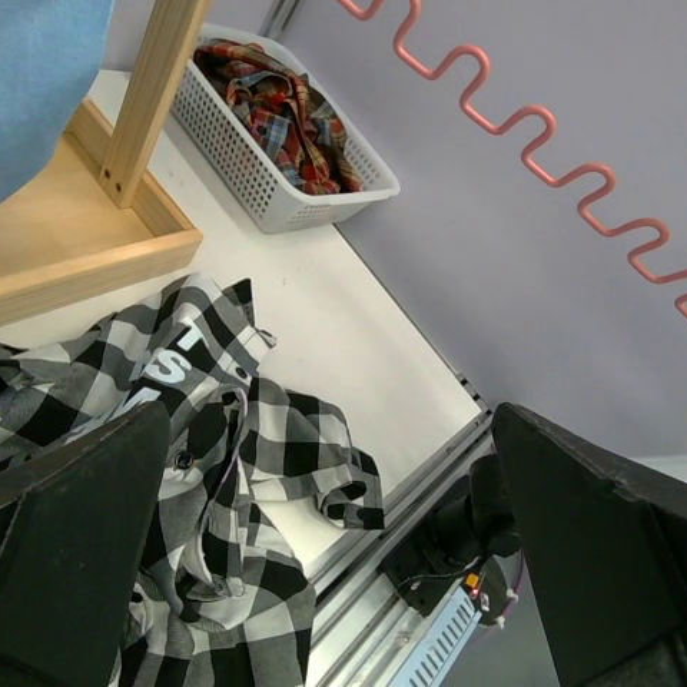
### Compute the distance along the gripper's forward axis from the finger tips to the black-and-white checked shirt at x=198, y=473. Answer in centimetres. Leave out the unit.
9.9

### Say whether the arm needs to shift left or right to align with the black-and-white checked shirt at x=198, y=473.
left

